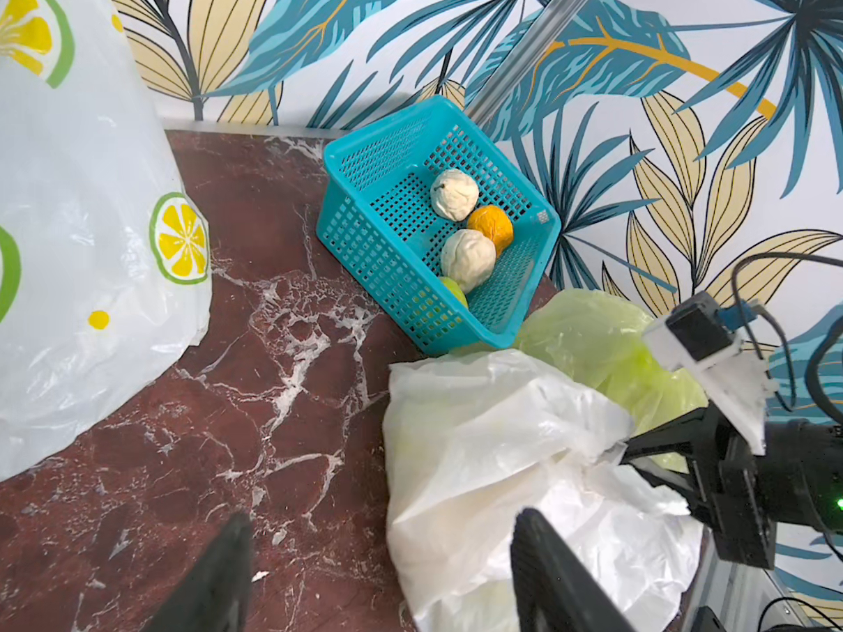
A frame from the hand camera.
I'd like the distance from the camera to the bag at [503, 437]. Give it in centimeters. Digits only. 36
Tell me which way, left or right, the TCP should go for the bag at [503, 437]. right
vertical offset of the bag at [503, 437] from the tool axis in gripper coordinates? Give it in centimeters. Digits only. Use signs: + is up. -18
